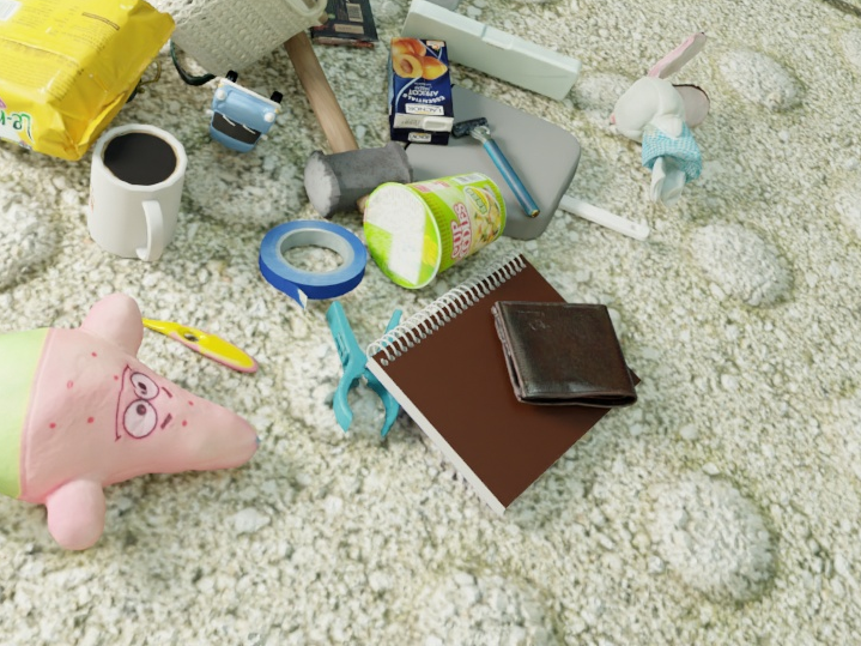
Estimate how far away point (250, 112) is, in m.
0.973
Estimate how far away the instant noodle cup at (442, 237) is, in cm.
101.5
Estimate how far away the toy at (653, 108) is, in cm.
120.7
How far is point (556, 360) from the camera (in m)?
0.945
